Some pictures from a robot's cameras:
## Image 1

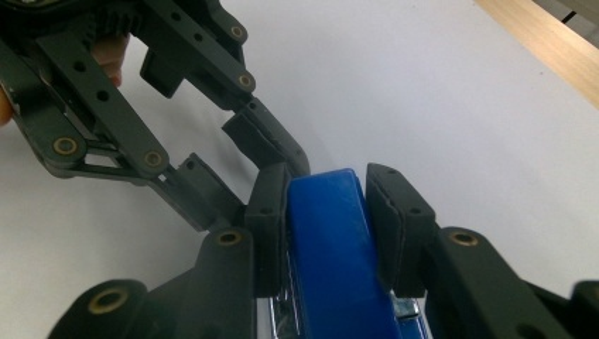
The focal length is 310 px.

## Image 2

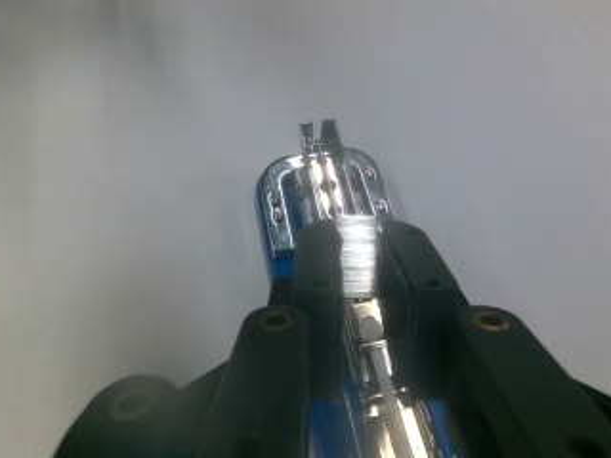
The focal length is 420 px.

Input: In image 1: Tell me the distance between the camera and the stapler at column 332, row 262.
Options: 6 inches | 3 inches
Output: 3 inches
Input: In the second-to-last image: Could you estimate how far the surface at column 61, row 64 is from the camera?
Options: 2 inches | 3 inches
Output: 3 inches
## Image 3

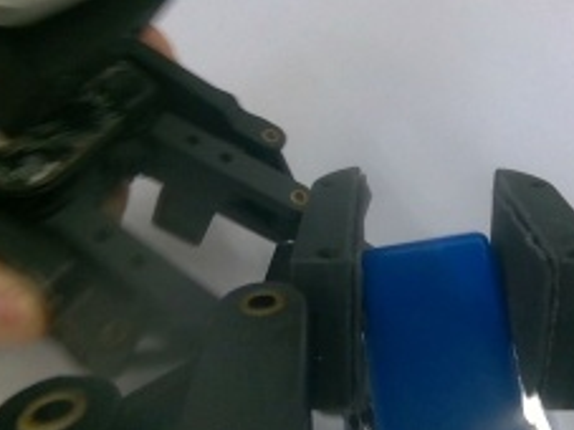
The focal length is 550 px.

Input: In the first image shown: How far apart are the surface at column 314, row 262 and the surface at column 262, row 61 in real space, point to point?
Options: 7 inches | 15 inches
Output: 7 inches
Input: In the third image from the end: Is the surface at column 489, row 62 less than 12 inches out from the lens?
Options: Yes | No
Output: Yes
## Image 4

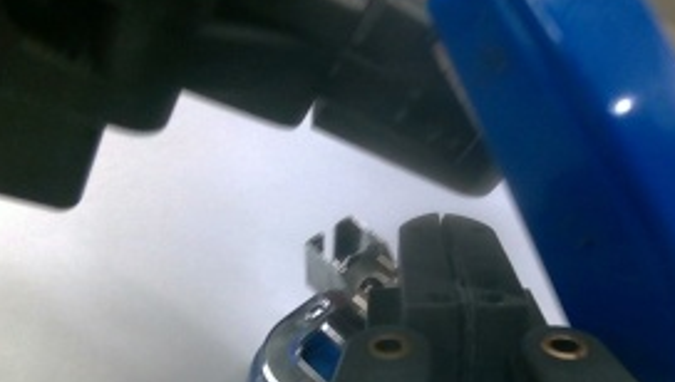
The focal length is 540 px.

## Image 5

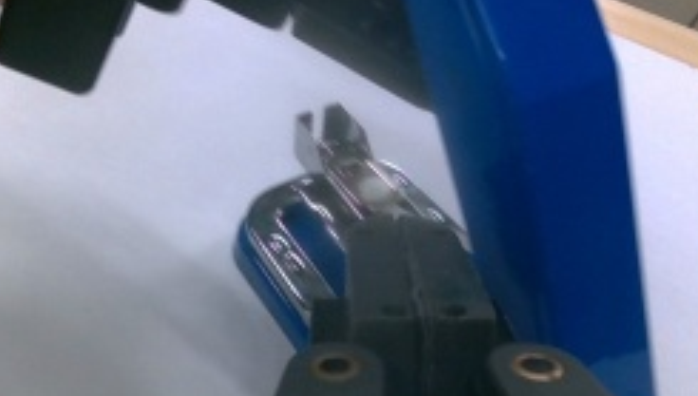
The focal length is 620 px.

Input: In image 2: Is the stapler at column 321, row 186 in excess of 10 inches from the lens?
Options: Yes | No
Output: No
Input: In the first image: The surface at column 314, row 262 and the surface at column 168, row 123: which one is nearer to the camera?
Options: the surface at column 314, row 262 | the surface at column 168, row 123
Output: the surface at column 314, row 262
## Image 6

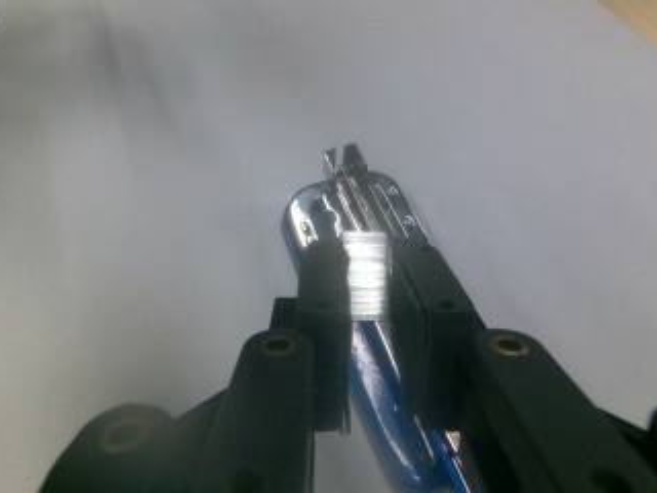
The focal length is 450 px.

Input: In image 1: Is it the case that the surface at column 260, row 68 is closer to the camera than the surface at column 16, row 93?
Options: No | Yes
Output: No
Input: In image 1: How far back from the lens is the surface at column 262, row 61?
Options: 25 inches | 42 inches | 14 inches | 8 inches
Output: 8 inches
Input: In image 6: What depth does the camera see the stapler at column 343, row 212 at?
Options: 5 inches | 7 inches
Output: 7 inches
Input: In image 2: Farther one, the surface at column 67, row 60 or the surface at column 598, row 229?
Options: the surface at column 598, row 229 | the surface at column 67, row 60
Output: the surface at column 67, row 60
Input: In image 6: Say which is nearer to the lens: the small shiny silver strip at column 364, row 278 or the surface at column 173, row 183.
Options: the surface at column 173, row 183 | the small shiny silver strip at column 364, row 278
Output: the small shiny silver strip at column 364, row 278
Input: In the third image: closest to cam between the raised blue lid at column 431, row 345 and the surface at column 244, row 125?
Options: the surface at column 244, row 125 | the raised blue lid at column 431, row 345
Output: the raised blue lid at column 431, row 345
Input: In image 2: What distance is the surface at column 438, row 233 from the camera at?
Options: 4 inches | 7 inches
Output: 7 inches
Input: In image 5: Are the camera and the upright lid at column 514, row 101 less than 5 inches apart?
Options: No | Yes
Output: Yes
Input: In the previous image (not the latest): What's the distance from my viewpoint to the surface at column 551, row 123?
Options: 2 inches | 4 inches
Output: 4 inches
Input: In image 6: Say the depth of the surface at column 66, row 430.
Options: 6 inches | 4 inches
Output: 6 inches
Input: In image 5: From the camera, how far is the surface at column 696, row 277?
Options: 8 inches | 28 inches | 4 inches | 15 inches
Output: 8 inches
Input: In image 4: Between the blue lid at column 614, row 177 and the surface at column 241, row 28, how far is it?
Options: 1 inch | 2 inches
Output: 2 inches
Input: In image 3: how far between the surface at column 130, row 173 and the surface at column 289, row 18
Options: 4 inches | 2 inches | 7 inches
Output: 7 inches
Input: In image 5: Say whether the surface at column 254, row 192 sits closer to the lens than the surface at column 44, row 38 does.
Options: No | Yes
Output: No
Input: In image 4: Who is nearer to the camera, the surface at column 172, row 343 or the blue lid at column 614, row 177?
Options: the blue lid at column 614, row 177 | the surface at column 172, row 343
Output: the blue lid at column 614, row 177
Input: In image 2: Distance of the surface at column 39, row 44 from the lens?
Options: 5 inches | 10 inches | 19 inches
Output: 10 inches
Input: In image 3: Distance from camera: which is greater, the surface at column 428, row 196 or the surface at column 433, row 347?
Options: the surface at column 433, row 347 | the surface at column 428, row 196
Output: the surface at column 428, row 196
